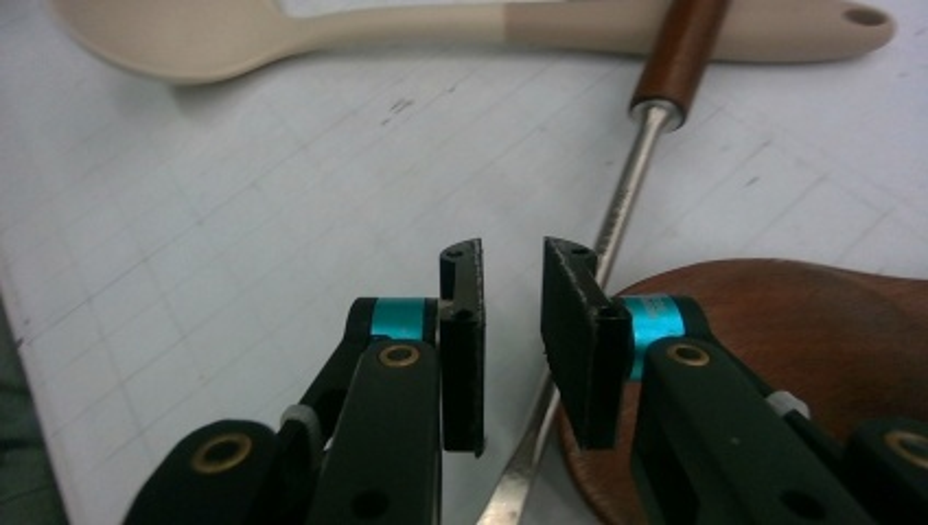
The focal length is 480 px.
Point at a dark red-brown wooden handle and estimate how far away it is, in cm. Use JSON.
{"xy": [677, 60], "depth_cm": 14.1}
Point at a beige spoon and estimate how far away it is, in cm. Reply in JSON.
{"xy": [182, 40], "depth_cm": 20.8}
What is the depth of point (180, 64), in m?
0.197
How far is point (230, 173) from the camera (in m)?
0.187
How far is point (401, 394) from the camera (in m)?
0.061
